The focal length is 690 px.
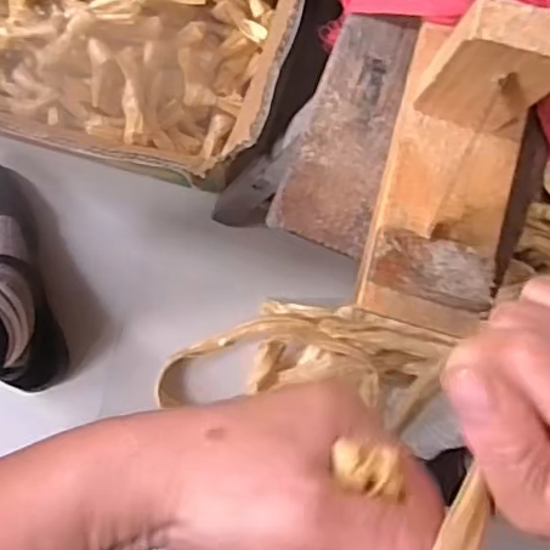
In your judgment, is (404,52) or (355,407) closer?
(355,407)

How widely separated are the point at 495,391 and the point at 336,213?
175 millimetres

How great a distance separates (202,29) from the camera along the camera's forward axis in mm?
572

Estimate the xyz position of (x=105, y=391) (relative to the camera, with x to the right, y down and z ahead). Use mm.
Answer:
(-181, 121, 731)

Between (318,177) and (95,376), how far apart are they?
0.43m

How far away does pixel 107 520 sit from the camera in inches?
10.19

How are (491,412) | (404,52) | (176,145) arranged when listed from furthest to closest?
(176,145)
(404,52)
(491,412)

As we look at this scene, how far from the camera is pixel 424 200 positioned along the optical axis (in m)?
0.37

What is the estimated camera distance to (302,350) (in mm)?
727

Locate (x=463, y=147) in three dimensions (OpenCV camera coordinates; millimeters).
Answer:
(94, -67, 371)

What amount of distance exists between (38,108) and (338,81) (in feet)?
0.99

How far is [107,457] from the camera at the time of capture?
0.26 m

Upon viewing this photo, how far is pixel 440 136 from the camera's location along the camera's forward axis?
1.220 feet

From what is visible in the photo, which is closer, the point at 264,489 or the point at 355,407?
the point at 264,489

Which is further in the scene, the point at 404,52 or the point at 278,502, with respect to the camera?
the point at 404,52

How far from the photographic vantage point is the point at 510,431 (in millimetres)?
237

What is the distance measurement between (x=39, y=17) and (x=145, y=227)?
0.794ft

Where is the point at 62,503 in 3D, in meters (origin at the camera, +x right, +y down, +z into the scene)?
(-0.078, 0.082, 0.255)

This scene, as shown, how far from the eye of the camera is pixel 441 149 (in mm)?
372

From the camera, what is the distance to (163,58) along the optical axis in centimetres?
55.9

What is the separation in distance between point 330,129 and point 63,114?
0.917ft

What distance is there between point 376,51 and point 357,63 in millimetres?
14

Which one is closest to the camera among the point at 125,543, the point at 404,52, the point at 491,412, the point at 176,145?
the point at 491,412
